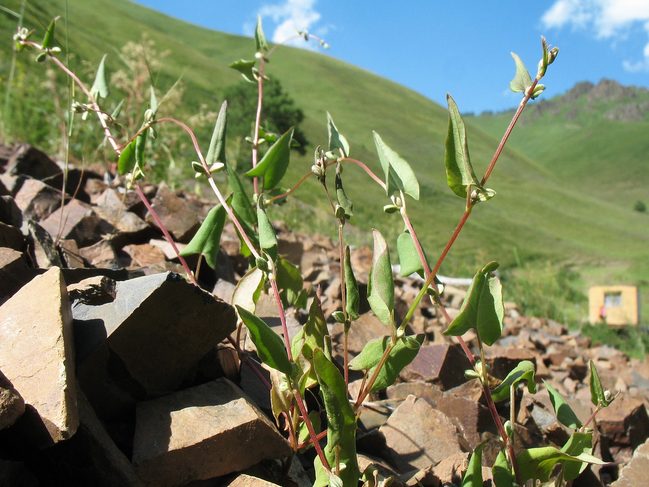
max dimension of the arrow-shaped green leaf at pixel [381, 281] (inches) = 1.3
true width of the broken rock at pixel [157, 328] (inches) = 2.6
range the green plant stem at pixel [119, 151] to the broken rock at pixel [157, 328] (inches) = 3.9
